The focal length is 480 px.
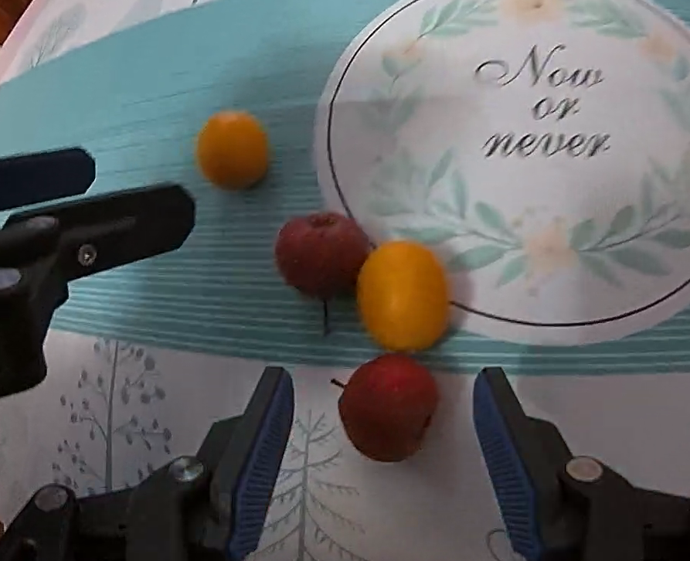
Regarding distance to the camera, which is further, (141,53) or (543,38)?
(141,53)

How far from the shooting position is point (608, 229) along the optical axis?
15.8 centimetres

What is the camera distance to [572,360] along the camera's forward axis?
5.87 inches

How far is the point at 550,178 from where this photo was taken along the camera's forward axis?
0.171 metres

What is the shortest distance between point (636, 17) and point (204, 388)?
0.274 m

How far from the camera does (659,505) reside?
6.5cm

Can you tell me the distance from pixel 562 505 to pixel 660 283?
0.115 meters

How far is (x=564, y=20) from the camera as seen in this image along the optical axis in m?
0.191

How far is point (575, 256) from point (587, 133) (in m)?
0.056

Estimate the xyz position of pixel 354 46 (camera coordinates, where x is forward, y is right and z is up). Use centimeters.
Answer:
(22.3, 0.3, 12.0)

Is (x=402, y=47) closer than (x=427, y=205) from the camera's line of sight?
No

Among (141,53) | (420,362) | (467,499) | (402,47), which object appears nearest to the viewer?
(467,499)

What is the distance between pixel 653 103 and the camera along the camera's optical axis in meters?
0.165

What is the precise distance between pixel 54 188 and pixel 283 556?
0.533ft

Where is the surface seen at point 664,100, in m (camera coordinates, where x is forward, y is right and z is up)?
(0.164, 0.141, 0.079)

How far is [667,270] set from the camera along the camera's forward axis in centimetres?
14.6

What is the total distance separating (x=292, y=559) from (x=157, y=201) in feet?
0.446

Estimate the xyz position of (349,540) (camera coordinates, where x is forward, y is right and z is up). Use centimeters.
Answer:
(15.4, 0.0, -9.5)

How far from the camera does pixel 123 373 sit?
0.672ft

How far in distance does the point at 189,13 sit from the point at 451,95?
0.688ft

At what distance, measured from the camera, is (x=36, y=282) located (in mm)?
72

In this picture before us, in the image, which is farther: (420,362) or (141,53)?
(141,53)

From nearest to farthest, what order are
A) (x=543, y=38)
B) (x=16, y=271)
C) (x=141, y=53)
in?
(x=16, y=271), (x=543, y=38), (x=141, y=53)
